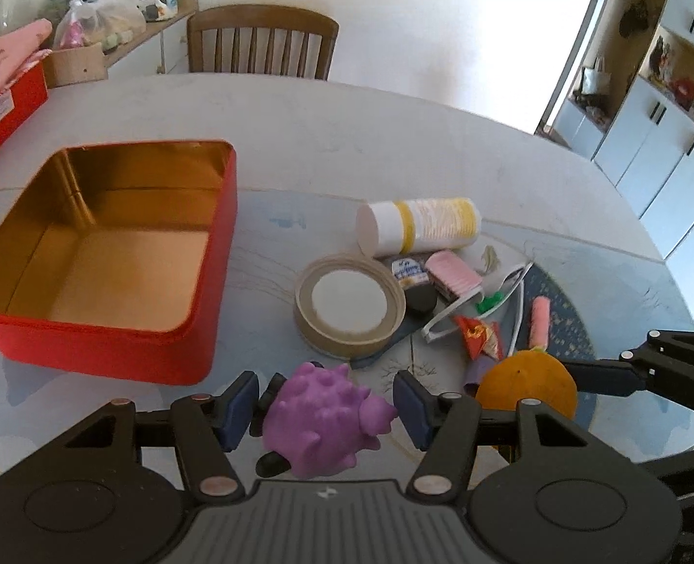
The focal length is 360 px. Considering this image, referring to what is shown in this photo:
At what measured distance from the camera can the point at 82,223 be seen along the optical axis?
0.914 ft

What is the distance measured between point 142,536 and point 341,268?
23.1cm

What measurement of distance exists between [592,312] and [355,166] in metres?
0.300

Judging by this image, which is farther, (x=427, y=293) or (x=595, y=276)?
(x=595, y=276)

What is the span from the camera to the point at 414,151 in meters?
0.428

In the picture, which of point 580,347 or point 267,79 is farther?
point 267,79

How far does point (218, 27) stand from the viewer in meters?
0.834

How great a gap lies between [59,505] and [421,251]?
0.940ft

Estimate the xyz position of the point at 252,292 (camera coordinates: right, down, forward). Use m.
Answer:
(-0.069, 0.008, 0.261)

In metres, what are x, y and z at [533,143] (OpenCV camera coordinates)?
(0.330, -0.242, 0.547)

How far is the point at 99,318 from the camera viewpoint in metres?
0.225

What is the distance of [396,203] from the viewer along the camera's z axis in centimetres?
28.5

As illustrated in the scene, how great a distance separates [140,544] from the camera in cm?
3.8

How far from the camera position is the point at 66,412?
0.566 feet

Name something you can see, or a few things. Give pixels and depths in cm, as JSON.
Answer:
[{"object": "orange", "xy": [524, 385], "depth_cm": 14.8}, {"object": "purple spiky toy", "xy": [320, 424], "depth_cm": 11.9}, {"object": "tape roll", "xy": [349, 341], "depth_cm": 23.0}, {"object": "open red tin", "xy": [101, 351], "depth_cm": 16.4}, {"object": "wooden chair", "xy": [263, 17], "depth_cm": 84.5}]

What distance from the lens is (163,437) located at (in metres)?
0.085

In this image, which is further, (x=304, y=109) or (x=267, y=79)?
(x=267, y=79)

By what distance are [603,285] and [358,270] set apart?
12.08 inches
